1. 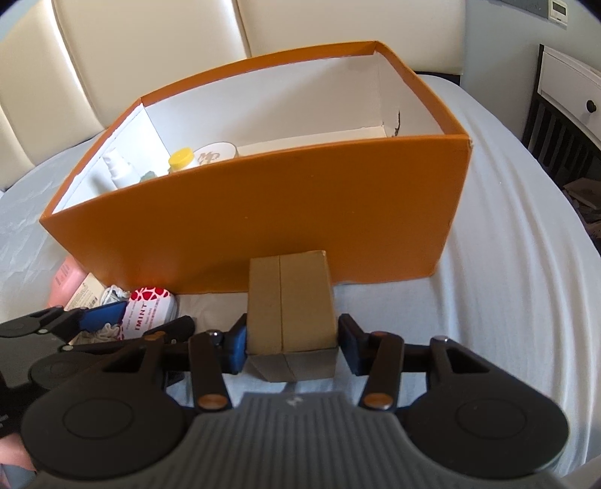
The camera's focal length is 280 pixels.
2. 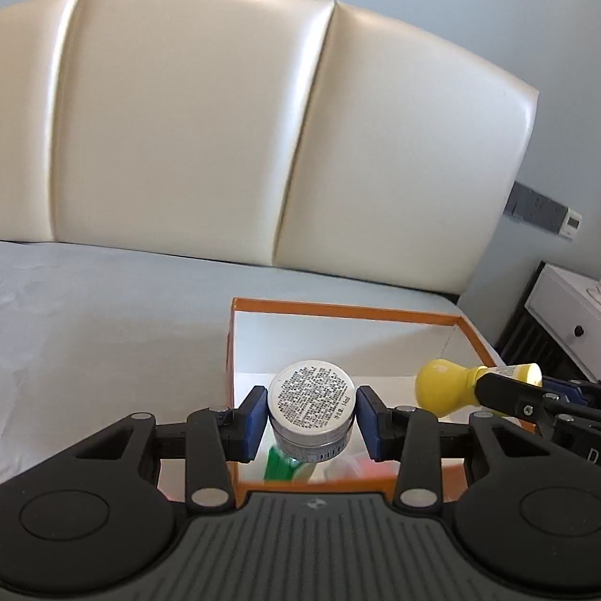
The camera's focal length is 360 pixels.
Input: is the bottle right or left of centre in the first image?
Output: Left
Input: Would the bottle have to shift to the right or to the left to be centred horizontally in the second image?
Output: Left
